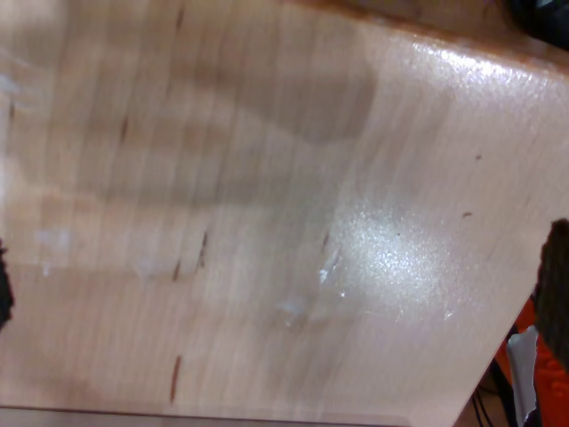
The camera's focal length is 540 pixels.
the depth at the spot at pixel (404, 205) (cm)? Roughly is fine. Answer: Estimated at 13cm.
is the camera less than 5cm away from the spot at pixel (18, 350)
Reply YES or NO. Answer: NO
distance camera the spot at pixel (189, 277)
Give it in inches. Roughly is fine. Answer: Estimated at 5in.
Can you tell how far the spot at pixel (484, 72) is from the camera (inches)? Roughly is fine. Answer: 5in, roughly.
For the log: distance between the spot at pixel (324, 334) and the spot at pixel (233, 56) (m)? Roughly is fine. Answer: Approximately 0.08m.
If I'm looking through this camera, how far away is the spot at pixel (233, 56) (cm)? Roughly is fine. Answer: 11cm, roughly.
